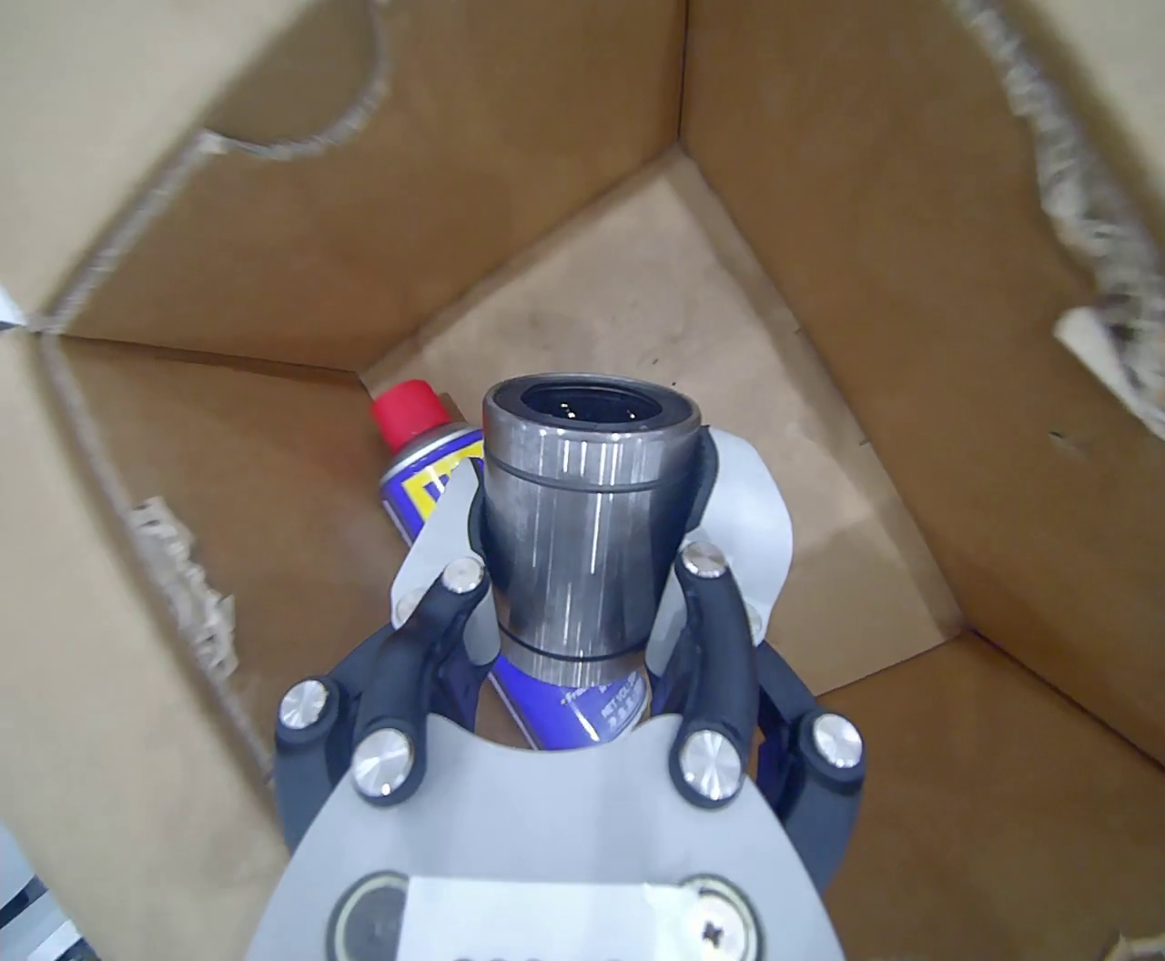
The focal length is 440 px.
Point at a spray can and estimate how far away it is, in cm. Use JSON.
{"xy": [426, 441], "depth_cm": 19.4}
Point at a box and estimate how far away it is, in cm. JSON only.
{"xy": [786, 215], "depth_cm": 16.2}
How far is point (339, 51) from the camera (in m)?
0.10
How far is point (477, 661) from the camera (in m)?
0.09
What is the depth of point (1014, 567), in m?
0.14
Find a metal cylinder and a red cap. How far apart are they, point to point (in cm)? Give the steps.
Metal cylinder: at (588, 459), depth ≈ 8.1 cm
Red cap: at (410, 409), depth ≈ 20.8 cm
Offset across the image ≈ 8.1 cm
Depth offset = 20.8 − 8.1 = 12.7 cm
Straight-line distance = √(offset across the image² + depth offset²) = √(8.1² + 12.7²) = 15.1 cm
